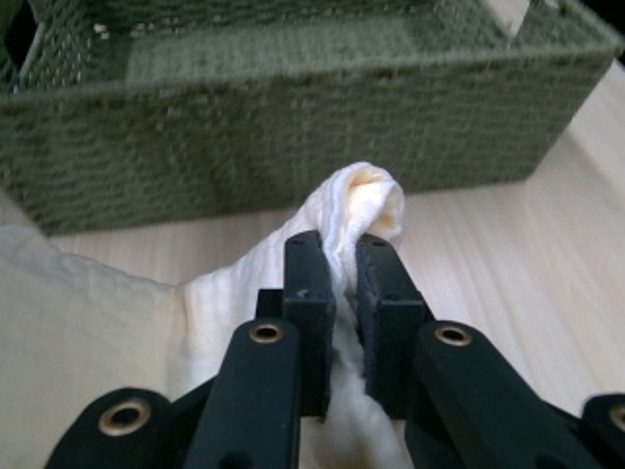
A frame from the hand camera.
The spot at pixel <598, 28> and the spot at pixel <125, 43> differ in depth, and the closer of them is the spot at pixel <598, 28>.
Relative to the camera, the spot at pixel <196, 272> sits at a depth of 289 mm.
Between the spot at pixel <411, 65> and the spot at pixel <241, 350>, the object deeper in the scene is the spot at pixel <411, 65>.
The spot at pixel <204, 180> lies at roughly 280 mm from the camera.
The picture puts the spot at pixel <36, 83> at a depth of 309 mm.
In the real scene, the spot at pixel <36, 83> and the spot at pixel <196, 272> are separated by 192 mm, point to point.
